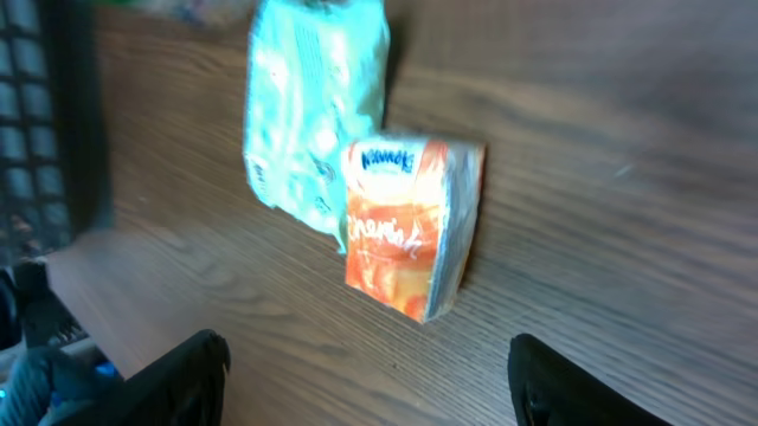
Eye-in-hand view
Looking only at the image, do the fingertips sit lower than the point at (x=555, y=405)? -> no
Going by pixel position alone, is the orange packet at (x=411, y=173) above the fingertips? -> yes
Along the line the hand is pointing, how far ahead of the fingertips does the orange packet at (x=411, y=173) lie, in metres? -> roughly 0.069 m
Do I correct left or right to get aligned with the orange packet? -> right
